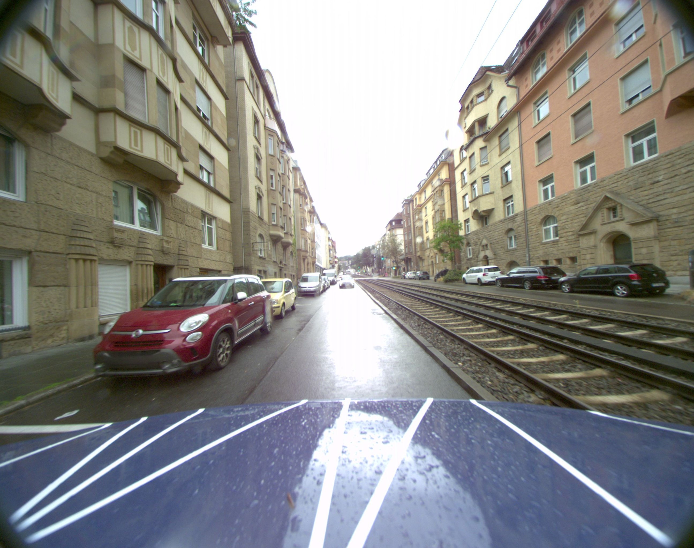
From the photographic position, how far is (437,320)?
28.5ft

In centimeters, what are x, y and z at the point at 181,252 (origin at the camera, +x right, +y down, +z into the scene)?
(-681, -100, 997)

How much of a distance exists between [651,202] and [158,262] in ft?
76.8

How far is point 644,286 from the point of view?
992 cm

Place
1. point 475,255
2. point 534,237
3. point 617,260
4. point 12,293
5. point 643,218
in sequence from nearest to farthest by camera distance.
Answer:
point 12,293, point 643,218, point 617,260, point 534,237, point 475,255

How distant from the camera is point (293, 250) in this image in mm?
31088

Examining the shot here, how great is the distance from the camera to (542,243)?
2013 cm

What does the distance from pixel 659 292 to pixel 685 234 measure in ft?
15.6

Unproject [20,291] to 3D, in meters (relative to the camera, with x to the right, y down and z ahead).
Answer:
(-6.99, 0.31, 5.20)

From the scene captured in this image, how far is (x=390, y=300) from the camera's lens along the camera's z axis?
13714 mm

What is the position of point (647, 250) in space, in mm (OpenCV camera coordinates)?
(15844, -1372, 12897)

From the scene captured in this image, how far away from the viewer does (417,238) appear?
52783mm

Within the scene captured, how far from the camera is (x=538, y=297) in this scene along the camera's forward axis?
12.8 meters

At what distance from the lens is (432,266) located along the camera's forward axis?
153ft

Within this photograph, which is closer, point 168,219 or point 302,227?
point 168,219

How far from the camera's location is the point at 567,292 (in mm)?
12966

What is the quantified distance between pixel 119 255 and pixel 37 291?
7.20ft

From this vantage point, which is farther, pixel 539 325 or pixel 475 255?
pixel 475 255

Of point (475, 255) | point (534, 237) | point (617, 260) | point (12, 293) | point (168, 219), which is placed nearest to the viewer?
point (12, 293)

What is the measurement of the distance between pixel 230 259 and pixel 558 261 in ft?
77.8

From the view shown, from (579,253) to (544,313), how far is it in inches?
506

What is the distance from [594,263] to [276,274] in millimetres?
24218

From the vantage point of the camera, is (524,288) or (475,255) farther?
(475,255)
